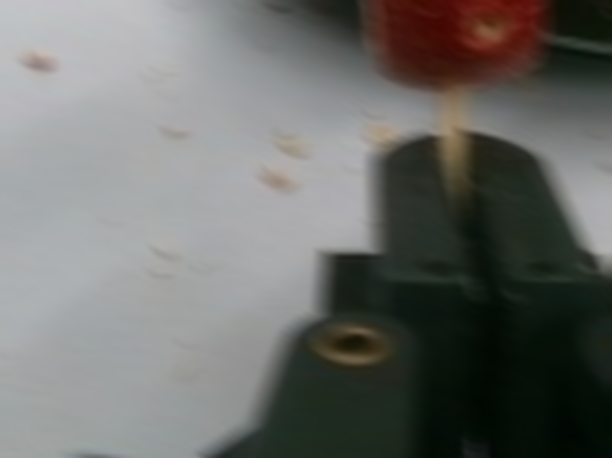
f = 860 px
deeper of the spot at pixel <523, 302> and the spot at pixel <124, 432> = spot at pixel <124, 432>
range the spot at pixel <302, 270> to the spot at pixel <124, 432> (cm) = 3.8
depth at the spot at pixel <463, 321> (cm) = 7.8
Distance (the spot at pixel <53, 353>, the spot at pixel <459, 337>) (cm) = 8.2
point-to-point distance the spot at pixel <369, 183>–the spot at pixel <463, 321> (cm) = 8.3
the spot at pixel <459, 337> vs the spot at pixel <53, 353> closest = spot at pixel <459, 337>
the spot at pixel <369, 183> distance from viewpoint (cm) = 15.9
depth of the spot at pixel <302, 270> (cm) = 14.8
